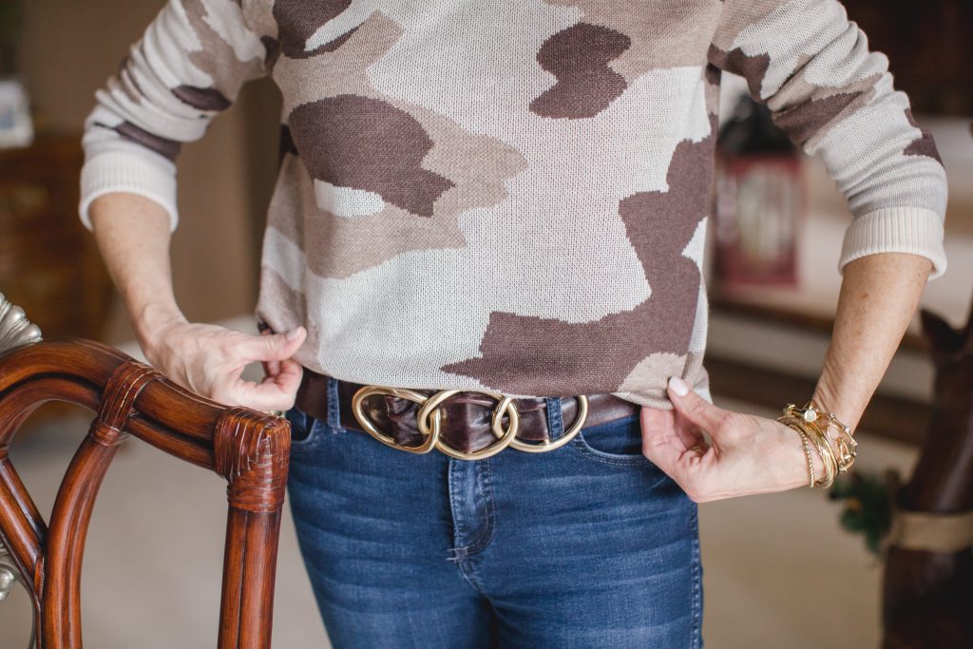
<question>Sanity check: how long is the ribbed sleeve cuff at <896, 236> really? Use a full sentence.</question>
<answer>At its longest, the ribbed sleeve cuff at <896, 236> measures roughly 0.08 meters.</answer>
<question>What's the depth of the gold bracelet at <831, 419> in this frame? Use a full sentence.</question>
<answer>The camera is separated from the gold bracelet at <831, 419> by 1.30 meters.</answer>
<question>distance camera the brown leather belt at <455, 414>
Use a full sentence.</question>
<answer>The depth at the brown leather belt at <455, 414> is 1.31 meters.</answer>
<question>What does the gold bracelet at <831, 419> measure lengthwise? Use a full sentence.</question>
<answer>The actual length of the gold bracelet at <831, 419> is close to 0.07 meters.</answer>
